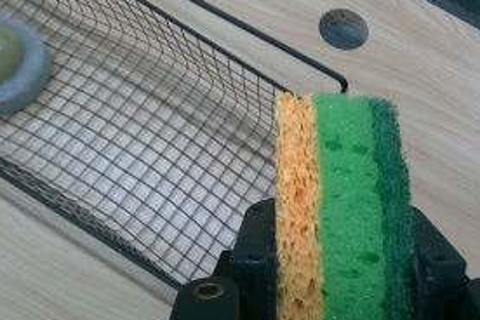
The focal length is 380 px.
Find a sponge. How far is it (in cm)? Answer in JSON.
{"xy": [346, 239], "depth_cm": 7.6}
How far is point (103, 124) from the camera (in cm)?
30.8
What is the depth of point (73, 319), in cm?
26.4
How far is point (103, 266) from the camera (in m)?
0.277
